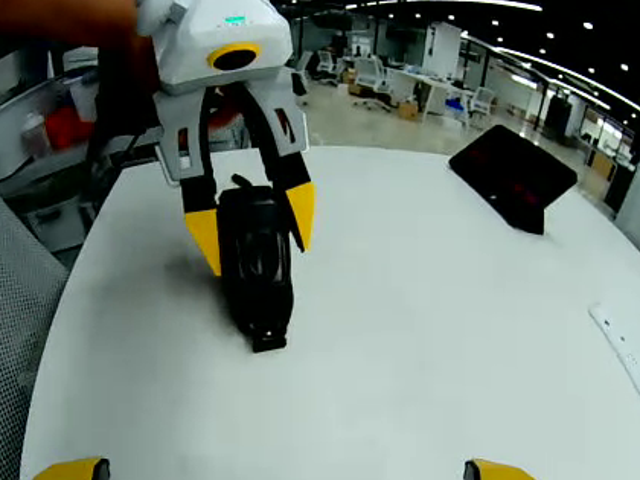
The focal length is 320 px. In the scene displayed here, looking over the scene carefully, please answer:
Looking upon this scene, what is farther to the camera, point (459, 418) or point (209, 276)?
point (209, 276)

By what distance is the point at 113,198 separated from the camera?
0.384 meters

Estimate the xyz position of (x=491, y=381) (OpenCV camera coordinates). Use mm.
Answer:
(132, 98, 201)

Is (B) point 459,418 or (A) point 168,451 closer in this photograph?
(A) point 168,451

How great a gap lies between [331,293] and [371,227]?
113 mm

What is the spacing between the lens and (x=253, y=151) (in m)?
0.536

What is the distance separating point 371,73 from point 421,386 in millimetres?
4715

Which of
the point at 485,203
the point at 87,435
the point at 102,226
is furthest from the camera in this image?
the point at 485,203

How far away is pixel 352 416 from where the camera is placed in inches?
6.88

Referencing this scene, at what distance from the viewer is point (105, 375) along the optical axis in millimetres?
175

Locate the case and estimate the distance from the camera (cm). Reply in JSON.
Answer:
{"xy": [258, 282], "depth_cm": 19.9}

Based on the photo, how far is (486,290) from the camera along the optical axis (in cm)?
28.4

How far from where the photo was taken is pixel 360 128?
316.1 cm

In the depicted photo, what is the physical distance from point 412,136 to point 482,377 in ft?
10.949

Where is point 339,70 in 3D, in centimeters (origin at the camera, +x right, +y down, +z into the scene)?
(35.4, -270.7, 462.3)

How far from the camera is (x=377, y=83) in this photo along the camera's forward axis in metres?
4.104

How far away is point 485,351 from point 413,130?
359.7cm

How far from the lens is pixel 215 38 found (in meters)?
0.133
